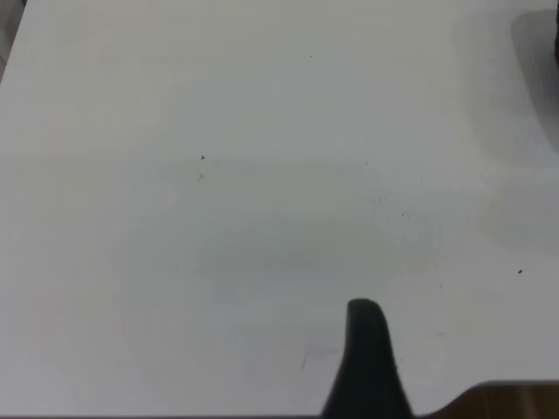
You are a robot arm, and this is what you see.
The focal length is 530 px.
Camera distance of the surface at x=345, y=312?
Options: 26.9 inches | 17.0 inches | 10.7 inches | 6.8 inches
17.0 inches
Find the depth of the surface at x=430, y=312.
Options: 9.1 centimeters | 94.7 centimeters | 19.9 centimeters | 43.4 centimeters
43.4 centimeters
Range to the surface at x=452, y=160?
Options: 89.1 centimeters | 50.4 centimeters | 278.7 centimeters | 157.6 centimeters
50.4 centimeters
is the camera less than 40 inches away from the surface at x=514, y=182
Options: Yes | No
Yes
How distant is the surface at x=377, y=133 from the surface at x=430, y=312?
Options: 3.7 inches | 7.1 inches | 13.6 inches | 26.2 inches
7.1 inches
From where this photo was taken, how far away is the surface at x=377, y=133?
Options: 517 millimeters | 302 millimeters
517 millimeters
